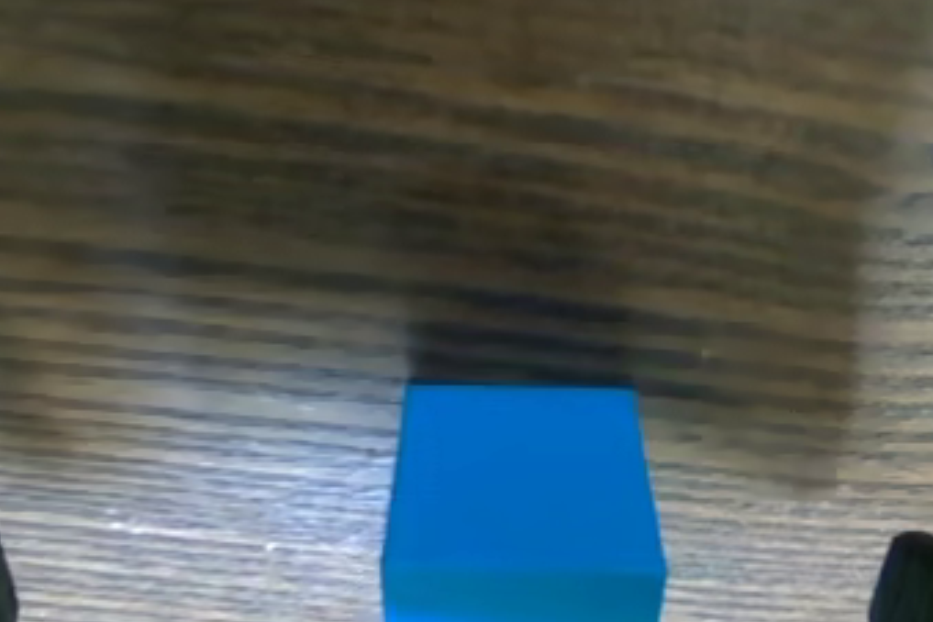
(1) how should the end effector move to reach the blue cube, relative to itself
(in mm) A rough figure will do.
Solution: right by 8 millimetres, up by 15 millimetres, back by 14 millimetres
